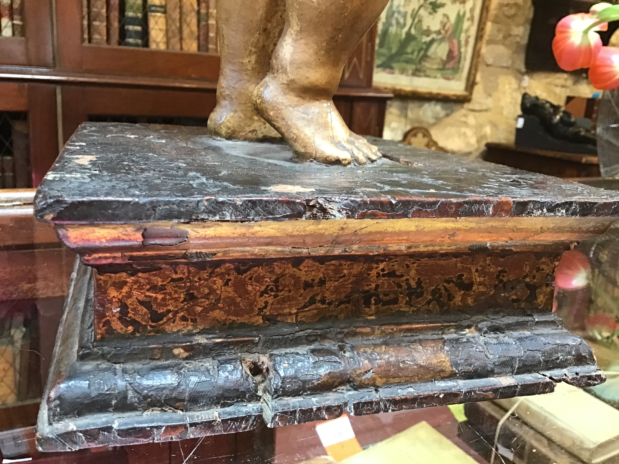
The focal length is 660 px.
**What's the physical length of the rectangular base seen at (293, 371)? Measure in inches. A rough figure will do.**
12 in

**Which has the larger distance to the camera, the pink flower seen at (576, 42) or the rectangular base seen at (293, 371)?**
the pink flower

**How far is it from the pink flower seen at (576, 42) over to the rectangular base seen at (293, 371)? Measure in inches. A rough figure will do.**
16 in

